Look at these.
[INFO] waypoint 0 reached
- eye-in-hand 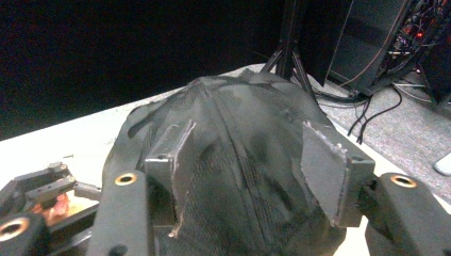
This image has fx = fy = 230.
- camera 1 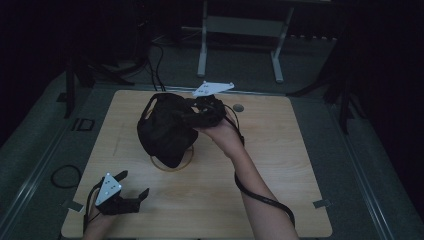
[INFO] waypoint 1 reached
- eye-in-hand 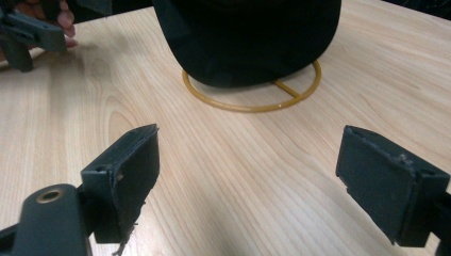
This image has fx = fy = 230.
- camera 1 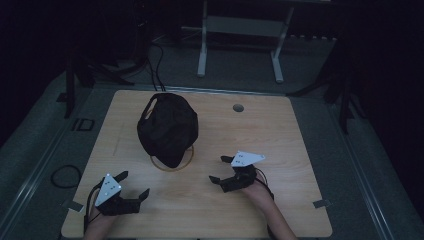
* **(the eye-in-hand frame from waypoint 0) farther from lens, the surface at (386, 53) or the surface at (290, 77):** surface at (290, 77)
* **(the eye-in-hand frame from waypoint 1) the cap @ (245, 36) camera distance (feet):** 0.7
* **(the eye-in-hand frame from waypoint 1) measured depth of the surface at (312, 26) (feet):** 0.7
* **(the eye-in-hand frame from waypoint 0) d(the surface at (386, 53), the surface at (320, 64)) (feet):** 1.1
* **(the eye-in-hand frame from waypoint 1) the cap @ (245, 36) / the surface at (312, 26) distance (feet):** 0.2
